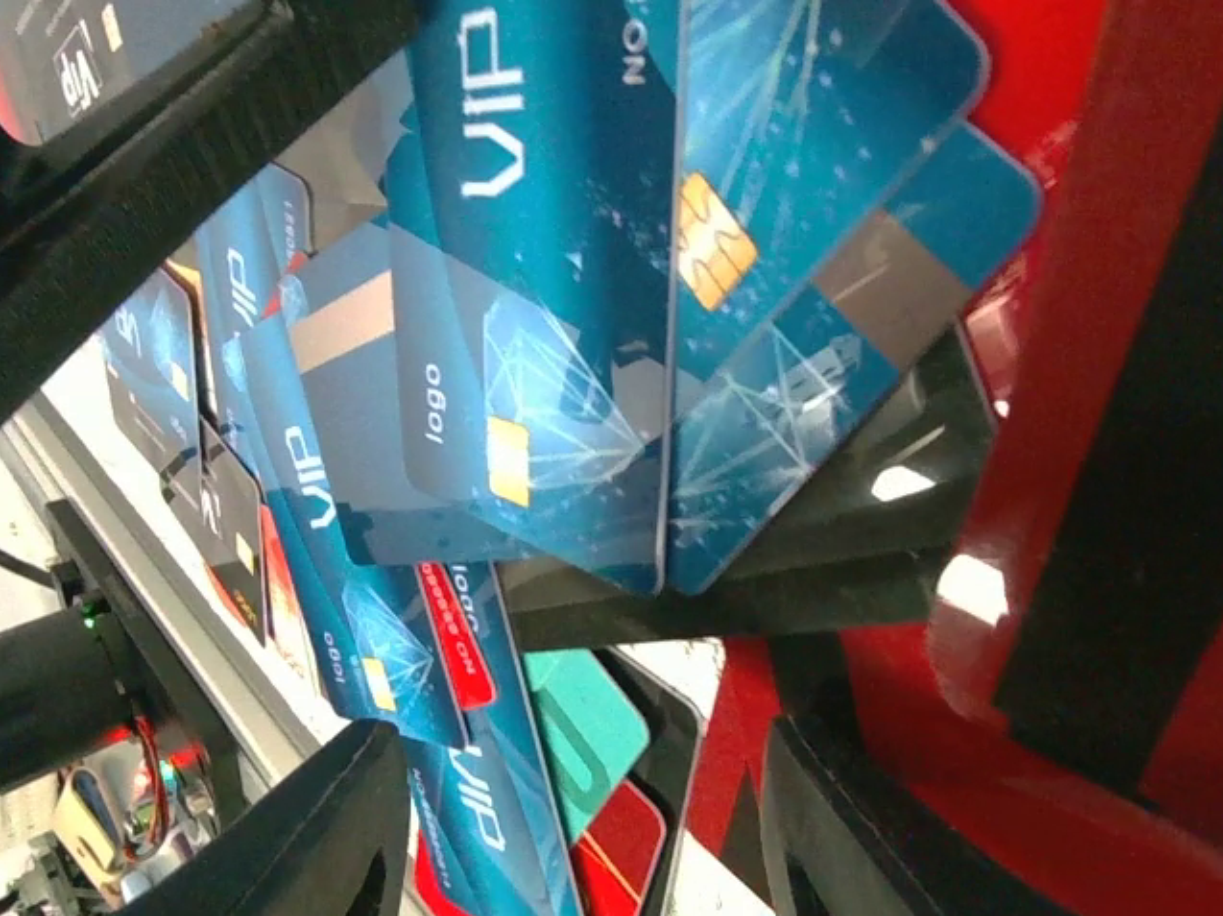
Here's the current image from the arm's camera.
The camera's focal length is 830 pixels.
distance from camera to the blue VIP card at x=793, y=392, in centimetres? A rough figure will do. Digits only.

8

